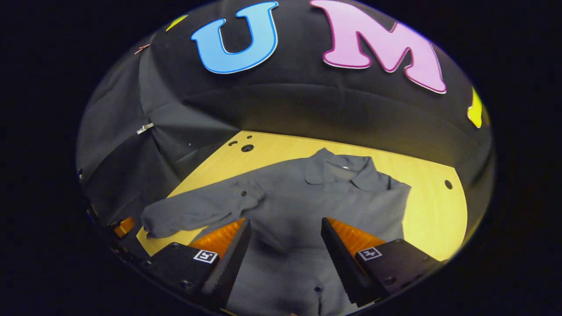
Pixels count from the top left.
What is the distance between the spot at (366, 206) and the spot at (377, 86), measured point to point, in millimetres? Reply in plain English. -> distance from the spot at (366, 206) to the spot at (377, 86) is roughly 351 millimeters
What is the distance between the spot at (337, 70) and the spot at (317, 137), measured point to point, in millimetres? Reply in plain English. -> distance from the spot at (337, 70) to the spot at (317, 137) is roughly 309 millimeters
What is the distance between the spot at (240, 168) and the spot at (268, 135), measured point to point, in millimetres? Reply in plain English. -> distance from the spot at (240, 168) to the spot at (268, 135) is roughly 242 millimeters
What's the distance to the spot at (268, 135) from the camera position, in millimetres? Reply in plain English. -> Measured from the camera, the spot at (268, 135) is 628 millimeters away.
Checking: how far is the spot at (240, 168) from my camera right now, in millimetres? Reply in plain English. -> The range from the camera to the spot at (240, 168) is 469 millimeters.
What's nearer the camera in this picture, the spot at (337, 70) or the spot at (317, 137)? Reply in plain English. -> Of the spot at (337, 70) and the spot at (317, 137), the one in front from the camera's view is the spot at (337, 70).
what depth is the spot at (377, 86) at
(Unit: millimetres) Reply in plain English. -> The distance between the lens and the spot at (377, 86) is 253 millimeters.
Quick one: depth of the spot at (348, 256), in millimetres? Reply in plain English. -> The camera sees the spot at (348, 256) at a depth of 67 millimeters.
